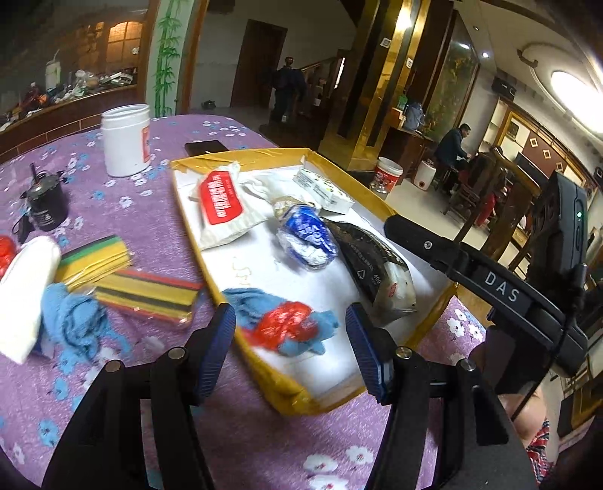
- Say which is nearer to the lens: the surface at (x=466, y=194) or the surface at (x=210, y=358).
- The surface at (x=210, y=358).
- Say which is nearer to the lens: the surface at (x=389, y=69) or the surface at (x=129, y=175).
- The surface at (x=129, y=175).
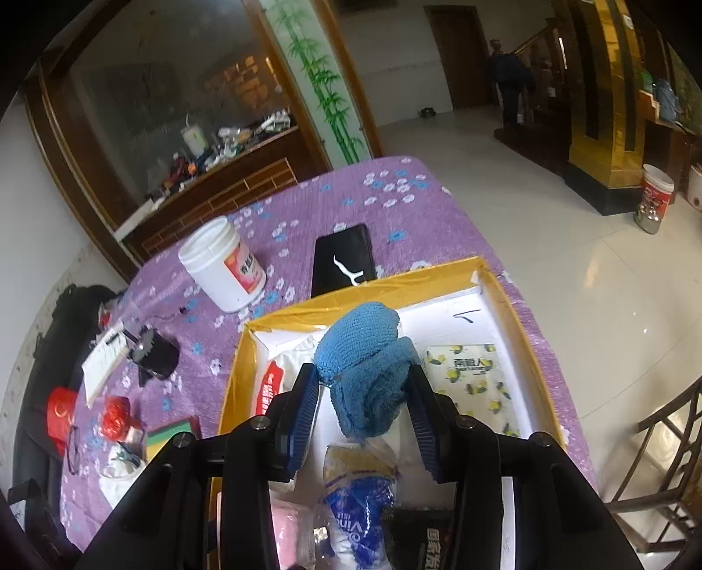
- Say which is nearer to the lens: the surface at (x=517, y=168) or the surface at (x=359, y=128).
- The surface at (x=359, y=128).
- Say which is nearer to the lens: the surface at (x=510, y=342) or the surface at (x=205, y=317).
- The surface at (x=510, y=342).
